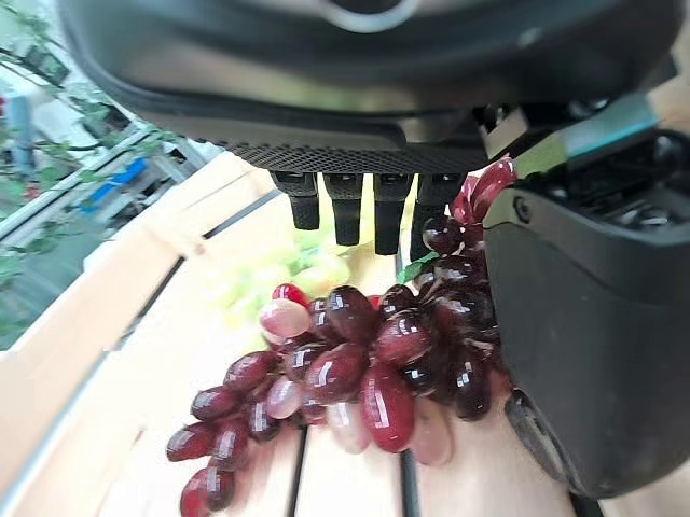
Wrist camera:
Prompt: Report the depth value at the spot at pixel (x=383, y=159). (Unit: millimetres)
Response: I'd estimate 78 millimetres.

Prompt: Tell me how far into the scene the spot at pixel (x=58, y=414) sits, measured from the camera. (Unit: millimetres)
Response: Close to 255 millimetres.

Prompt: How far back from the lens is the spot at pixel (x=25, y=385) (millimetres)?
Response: It's 245 millimetres away.

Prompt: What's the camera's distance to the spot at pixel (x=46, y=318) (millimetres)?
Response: The depth is 280 millimetres.

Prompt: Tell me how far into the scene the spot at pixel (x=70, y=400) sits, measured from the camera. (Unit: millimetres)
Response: 266 millimetres from the camera.

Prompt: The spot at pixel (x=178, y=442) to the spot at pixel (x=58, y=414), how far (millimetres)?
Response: Just about 176 millimetres.

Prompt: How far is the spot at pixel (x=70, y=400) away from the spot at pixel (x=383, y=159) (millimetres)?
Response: Looks like 337 millimetres.

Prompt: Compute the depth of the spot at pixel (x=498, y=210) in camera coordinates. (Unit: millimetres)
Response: It's about 73 millimetres away.

